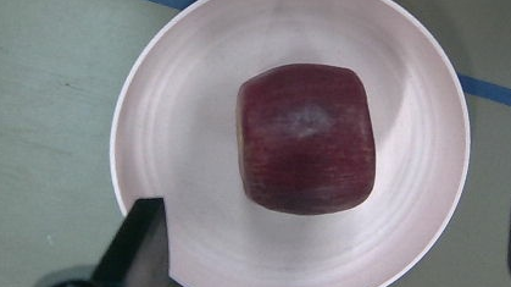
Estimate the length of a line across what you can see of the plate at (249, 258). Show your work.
Physical size ≈ 19.4 cm
Edges: (190, 7), (394, 279)
Apparent size = √((394 - 190)² + (279 - 7)²) = 340 px
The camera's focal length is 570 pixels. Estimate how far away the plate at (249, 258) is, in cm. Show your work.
Distance = focal length · physical size / apparent size = 570 · 19.4 / 340 = 32.5 cm
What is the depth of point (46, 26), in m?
0.314
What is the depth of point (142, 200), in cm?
14.1
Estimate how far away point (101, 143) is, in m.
0.331
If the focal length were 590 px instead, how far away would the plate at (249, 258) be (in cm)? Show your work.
Distance = focal length · physical size / apparent size = 590 · 19.4 / 340 = 33.7 cm
